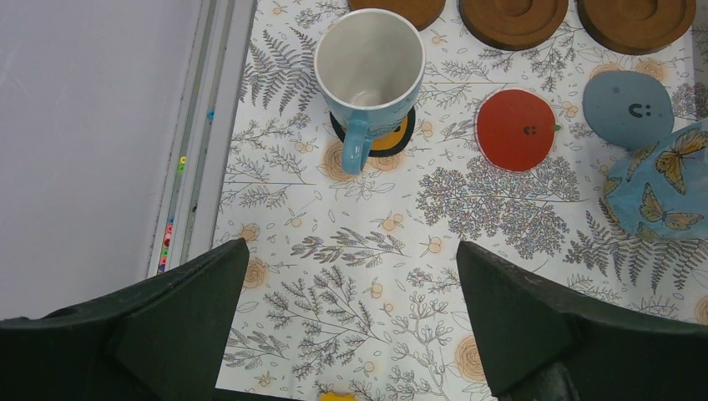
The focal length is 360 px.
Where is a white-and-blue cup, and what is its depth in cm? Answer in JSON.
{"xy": [370, 67], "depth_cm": 33.3}
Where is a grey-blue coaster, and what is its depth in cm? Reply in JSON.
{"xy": [628, 109], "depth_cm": 35.3}
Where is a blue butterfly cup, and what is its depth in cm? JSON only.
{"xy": [664, 192], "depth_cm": 27.0}
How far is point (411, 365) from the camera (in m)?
0.321
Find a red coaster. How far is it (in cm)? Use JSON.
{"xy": [514, 129], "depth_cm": 35.5}
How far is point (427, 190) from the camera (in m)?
0.349
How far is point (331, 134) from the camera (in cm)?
36.4
